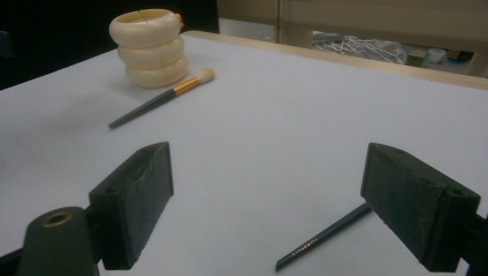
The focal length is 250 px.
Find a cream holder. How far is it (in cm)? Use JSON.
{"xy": [144, 30], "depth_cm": 34.5}
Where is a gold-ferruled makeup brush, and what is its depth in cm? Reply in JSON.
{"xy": [205, 76], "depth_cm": 39.8}
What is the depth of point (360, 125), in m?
0.294
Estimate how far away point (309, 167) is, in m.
0.250
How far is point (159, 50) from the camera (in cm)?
36.6
